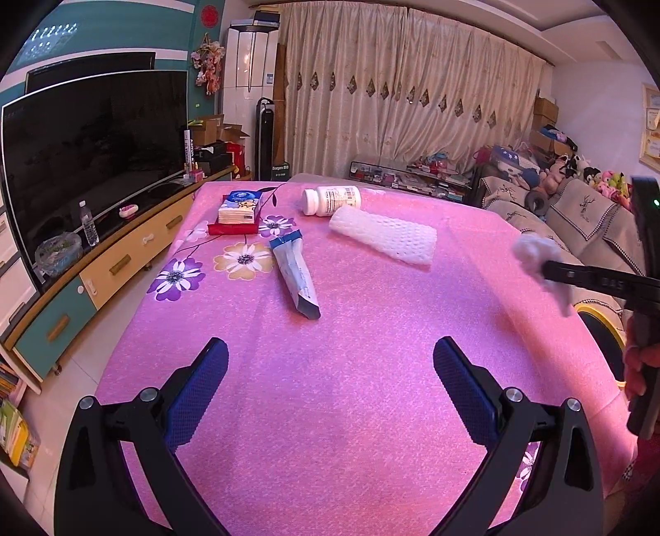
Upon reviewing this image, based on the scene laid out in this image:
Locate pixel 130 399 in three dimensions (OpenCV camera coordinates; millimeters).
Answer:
(-148, 95, 128)

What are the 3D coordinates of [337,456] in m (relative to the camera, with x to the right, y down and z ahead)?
(0.006, 0.115, 0.128)

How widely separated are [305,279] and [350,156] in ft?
9.039

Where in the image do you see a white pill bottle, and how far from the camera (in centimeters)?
[332, 201], 36.2 centimeters

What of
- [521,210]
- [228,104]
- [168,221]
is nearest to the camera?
[168,221]

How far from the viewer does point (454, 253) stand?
34.0 cm

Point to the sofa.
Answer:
(586, 219)

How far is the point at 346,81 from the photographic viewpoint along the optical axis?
2126 mm

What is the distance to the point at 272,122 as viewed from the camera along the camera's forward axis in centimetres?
202.3

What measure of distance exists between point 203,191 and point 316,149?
2.536 m

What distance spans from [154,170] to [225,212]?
1617mm

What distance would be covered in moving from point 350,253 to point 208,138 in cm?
194.1

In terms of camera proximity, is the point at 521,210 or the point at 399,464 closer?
the point at 399,464

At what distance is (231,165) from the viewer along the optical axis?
6.324 feet

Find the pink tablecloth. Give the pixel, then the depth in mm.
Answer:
(330, 392), 166 mm

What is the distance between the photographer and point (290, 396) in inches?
6.31

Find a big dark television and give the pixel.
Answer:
(95,153)

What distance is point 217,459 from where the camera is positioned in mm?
114

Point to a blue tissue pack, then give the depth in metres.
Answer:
(239,208), 0.324 metres

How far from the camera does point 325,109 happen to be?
7.651ft

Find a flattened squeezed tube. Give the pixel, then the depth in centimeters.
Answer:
(295, 274), 22.3 centimeters

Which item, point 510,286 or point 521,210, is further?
point 521,210

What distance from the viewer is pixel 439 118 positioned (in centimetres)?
215.7
